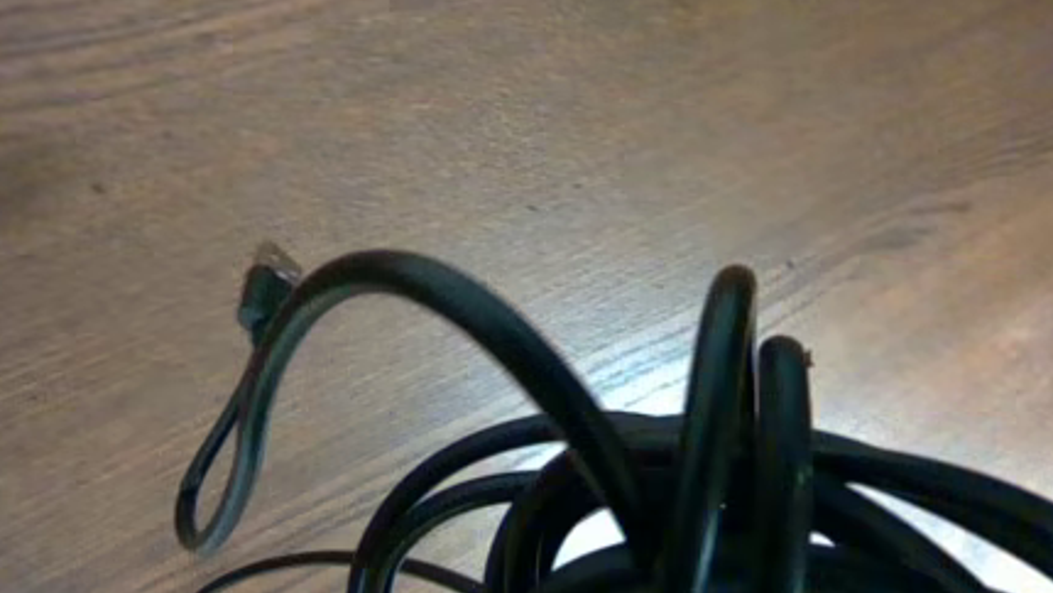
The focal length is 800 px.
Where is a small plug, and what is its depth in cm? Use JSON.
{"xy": [270, 280], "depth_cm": 24.8}
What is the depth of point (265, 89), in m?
0.245
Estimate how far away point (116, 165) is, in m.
0.227
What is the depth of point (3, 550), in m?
0.224
